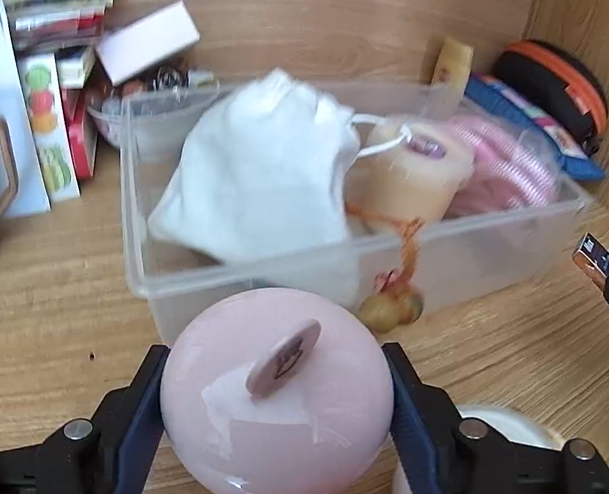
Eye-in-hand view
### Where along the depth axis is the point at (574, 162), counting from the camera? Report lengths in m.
around 0.324 meters

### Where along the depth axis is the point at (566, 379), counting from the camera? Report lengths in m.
around 0.196 meters

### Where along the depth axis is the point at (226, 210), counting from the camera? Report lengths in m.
around 0.164 meters

